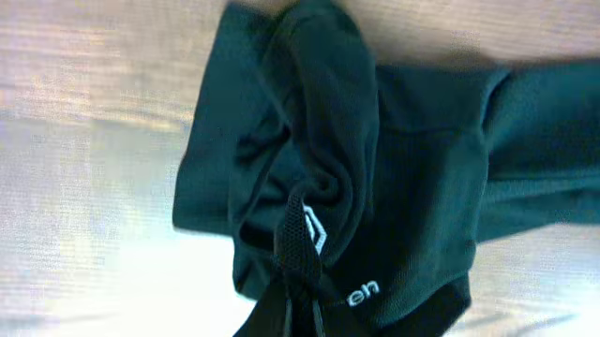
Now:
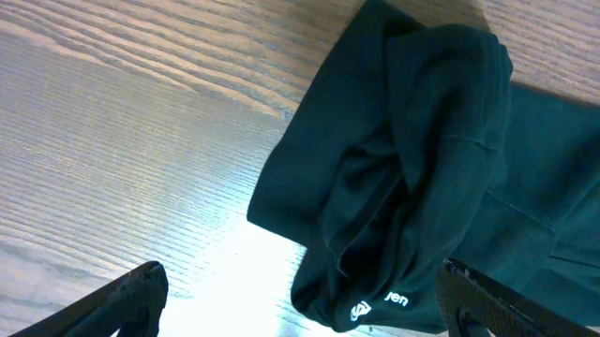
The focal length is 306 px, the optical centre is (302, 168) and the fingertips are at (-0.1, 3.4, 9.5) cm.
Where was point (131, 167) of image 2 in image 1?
[54, 209]
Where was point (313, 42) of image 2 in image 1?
[191, 53]
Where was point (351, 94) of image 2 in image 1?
[237, 91]
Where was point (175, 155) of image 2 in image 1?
[93, 187]
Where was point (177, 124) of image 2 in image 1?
[87, 157]
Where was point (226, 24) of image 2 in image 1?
[106, 54]
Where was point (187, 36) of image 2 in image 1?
[71, 73]
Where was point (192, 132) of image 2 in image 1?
[104, 161]
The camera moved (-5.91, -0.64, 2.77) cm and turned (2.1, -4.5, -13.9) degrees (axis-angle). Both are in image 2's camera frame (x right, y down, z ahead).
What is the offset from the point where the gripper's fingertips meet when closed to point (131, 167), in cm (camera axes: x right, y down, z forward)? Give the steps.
In image 1: (54, 209)
Lens distortion: small
Without the rotation = (54, 209) rotated by (-2.1, 4.5, 13.9) degrees = (87, 163)
Shift in x = 87 - 131 = -44 px
Pixels from centre = 87 - 302 = -215 px
Depth = (focal length · move right - pixels from centre · move ahead) / shift = (306 · (-5.91) - (-215) · 2.77) / (-44) = (-1808.46 - (-595.55)) / (-44) = -1212.91 / (-44) = 27.6 cm
Right of the camera ≈ -15.6 cm
Down from the camera ≈ -0.2 cm
Offset = (right, down, depth) - fingertips = (-15.6, -0.2, 27.6) - (-0.1, 3.4, 9.5) = (-15.5, -3.6, 18.1) cm
Between the fingers? no
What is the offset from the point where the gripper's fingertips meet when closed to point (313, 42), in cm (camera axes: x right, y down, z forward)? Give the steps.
In image 1: (191, 53)
Lens distortion: small
Without the rotation = (191, 53) rotated by (-2.1, 4.5, 13.9) degrees = (247, 48)
Shift in x = 247 - 313 = -66 px
Pixels from centre = 247 - 302 = -55 px
Depth = (focal length · move right - pixels from centre · move ahead) / shift = (306 · (-5.91) - (-55) · 2.77) / (-66) = (-1808.46 - (-152.35)) / (-66) = -1656.11 / (-66) = 25.1 cm
Right of the camera = (x - centre x) · depth / focal length = (313 - 302) · 25.1 / 306 = 0.9 cm
Down from the camera = (y - centre y) · depth / focal length = (42 - 168) · 25.1 / 306 = -10.3 cm
Offset = (right, down, depth) - fingertips = (0.9, -10.3, 25.1) - (-0.1, 3.4, 9.5) = (1.0, -13.7, 15.6) cm
Between the fingers? no
